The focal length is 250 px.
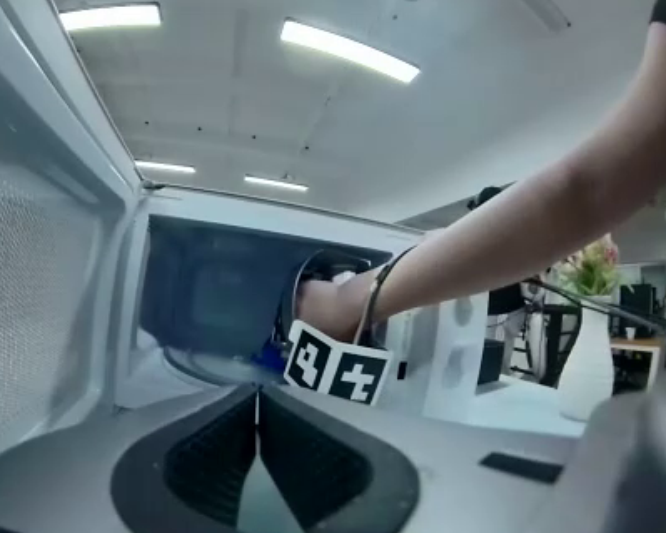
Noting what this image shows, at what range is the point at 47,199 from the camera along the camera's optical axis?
72 mm

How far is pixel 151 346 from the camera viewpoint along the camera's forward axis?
0.28 meters

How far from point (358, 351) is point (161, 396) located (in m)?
0.21

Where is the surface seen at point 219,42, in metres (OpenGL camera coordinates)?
(-1.236, 2.886, -2.329)

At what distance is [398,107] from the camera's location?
359.7cm

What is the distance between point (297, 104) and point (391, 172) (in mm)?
2007

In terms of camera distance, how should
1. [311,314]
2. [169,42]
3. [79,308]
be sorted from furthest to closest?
[169,42] → [311,314] → [79,308]

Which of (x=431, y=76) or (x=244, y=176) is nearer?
(x=431, y=76)

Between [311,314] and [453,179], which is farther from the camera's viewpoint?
[453,179]

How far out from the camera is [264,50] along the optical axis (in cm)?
258.8

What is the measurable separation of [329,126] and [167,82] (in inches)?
110.94

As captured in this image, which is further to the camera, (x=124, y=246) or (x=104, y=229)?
(x=124, y=246)

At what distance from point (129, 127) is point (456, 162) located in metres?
5.96

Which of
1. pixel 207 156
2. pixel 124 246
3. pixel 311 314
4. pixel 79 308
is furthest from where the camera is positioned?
pixel 207 156

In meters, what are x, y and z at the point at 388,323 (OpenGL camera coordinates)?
(0.068, -0.068, -0.312)

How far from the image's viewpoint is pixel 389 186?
4.59 metres

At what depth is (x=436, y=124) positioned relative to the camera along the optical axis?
3.43m

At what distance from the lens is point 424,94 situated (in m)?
3.10

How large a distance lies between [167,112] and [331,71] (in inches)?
119.31

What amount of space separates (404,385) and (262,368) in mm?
195

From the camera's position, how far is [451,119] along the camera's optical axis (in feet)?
10.45

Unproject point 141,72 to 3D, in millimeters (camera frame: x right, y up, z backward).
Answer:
(-2671, 3015, -2471)

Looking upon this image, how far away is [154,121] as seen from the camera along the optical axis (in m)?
3.63
